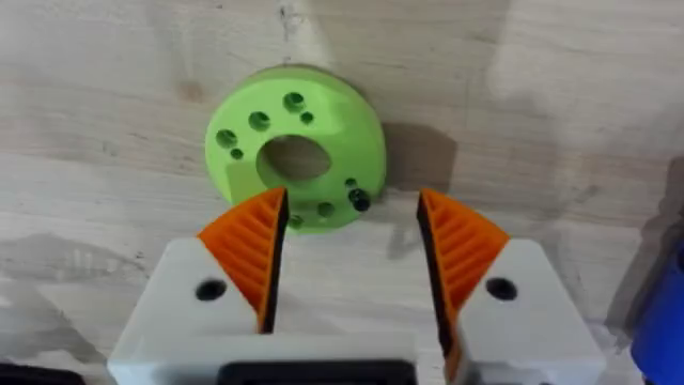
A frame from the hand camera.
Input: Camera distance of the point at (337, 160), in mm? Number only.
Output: 154
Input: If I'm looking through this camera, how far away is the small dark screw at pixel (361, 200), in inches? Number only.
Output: 6.4
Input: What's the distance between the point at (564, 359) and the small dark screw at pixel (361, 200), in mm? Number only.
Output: 91
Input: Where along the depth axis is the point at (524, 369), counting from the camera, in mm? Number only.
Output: 94
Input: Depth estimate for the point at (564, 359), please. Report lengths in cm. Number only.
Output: 9.3
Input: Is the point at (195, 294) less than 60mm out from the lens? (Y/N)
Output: N.
